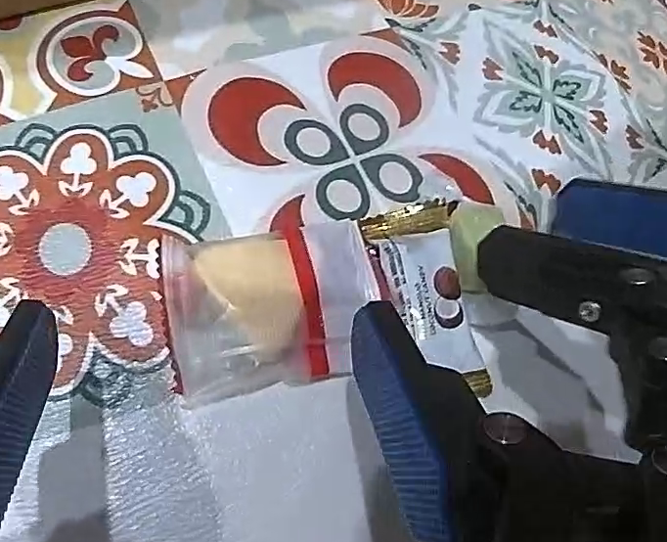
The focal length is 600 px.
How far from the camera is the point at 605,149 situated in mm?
214

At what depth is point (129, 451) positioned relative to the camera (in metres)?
0.135

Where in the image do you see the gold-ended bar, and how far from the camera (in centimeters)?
(425, 306), 15.9 centimeters

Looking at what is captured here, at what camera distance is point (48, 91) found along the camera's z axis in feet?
0.561

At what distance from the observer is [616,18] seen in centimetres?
25.8

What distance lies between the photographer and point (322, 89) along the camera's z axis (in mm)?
194

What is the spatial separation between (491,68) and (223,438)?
0.164m

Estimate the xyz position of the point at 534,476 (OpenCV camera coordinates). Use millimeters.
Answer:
(29, 29, 78)

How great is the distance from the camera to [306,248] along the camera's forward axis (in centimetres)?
15.9

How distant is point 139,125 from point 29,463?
0.105 m

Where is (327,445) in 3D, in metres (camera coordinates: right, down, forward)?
(0.000, 0.044, 0.147)

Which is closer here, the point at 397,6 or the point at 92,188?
the point at 92,188

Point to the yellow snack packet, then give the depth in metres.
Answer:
(261, 311), 0.149 metres

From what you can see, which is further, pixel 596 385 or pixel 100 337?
pixel 596 385

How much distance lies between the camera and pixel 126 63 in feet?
0.599

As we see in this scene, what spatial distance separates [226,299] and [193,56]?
92 millimetres

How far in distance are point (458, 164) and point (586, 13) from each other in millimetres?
132

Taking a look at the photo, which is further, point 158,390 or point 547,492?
point 158,390

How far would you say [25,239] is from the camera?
15.0 centimetres
